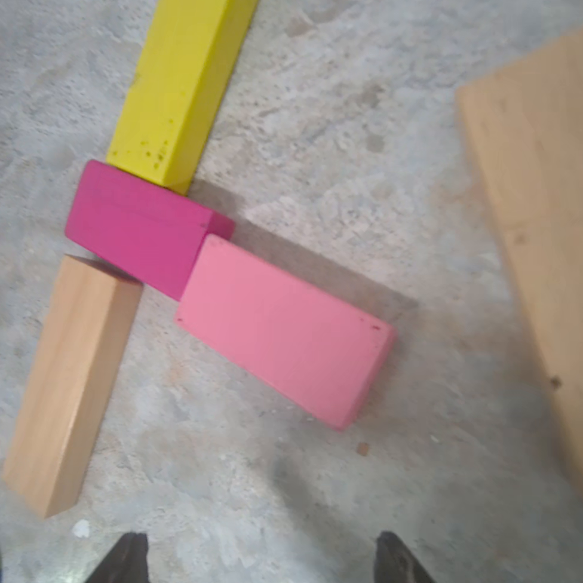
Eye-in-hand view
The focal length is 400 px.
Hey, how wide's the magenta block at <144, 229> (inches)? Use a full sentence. The width across the magenta block at <144, 229> works out to 1.2 inches.
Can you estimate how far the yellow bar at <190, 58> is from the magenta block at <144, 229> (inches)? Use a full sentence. The Euclidean distance from the magenta block at <144, 229> to the yellow bar at <190, 58> measures 2.1 inches.
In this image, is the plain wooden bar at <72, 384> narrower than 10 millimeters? No
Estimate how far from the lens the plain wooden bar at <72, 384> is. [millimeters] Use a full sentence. In camera coordinates, the plain wooden bar at <72, 384> has a depth of 149 millimeters.
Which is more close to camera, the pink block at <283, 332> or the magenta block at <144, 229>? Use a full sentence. Of the two, the pink block at <283, 332> and the magenta block at <144, 229>, the one nearest the camera is the pink block.
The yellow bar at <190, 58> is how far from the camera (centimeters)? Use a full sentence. In camera coordinates, the yellow bar at <190, 58> has a depth of 13.0 centimeters.
